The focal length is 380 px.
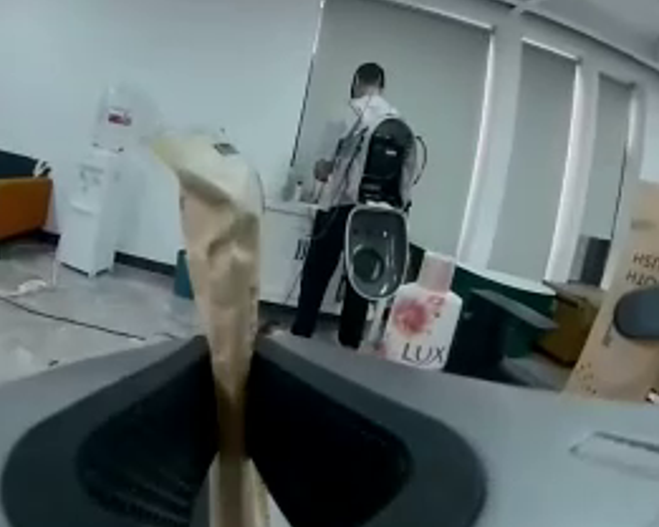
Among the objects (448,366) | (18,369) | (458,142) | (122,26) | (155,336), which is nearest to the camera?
(448,366)

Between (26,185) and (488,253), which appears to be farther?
(488,253)

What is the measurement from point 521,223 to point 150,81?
3365 mm

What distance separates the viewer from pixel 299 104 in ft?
8.97

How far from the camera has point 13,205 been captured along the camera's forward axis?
200.3cm

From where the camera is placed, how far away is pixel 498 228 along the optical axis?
337.2 centimetres

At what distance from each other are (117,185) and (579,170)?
395.3 centimetres

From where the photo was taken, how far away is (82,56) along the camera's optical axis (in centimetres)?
220.9

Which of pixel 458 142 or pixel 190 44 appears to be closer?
pixel 190 44

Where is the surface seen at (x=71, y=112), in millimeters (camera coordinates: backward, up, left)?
(-2311, 1094, 1956)

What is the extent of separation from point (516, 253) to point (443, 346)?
3.47m

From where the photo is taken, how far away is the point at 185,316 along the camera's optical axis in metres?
2.26

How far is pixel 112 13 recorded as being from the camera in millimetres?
2173

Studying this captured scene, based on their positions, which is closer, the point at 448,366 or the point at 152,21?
the point at 448,366

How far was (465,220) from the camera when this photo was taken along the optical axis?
10.889ft

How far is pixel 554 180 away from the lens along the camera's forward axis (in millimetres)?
3412

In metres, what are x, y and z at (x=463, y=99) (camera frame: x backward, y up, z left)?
(-3.068, 1.318, -1.189)

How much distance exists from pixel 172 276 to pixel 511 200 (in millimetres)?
2897

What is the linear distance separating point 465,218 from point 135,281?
268.7cm

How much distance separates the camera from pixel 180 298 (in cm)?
247.8

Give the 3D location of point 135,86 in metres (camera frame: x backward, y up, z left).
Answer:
(-2.374, 1.290, 1.432)

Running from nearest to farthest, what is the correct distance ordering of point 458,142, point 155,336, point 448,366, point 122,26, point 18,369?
point 448,366 < point 18,369 < point 155,336 < point 122,26 < point 458,142

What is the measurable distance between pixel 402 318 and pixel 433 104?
3071mm
